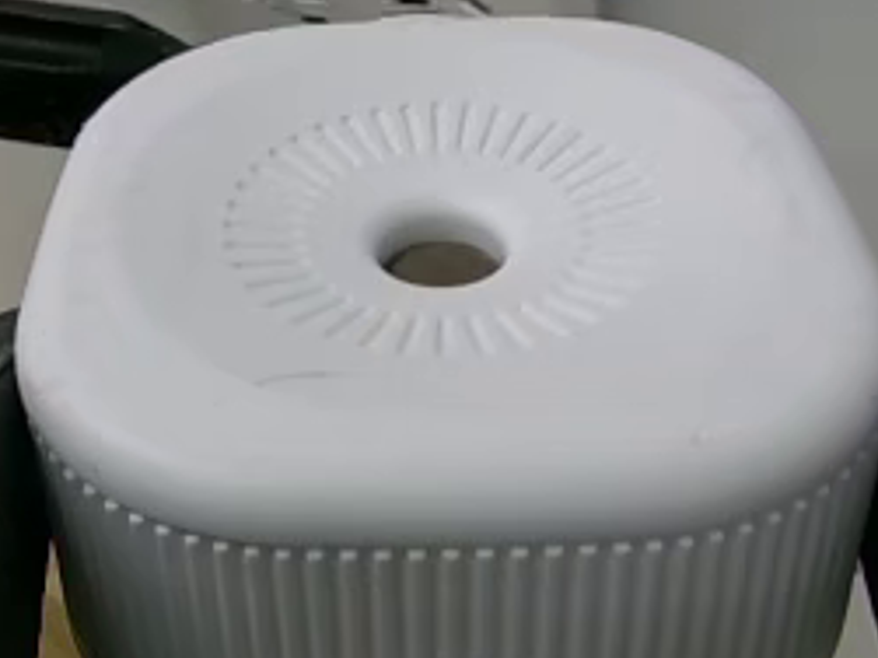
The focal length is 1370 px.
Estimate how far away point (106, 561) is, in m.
0.079
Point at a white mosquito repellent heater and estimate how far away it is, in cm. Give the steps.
Position in the image: (459, 348)
Opposite edges: (47, 462), (876, 462)
Span in pixels = 876 - 47 = 829 px
True span ≈ 4.8 cm
Depth = focal length · true span / span in pixels = 1370 · 4.8 / 829 = 7.9 cm
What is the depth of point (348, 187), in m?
0.098
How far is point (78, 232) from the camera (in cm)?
9.2
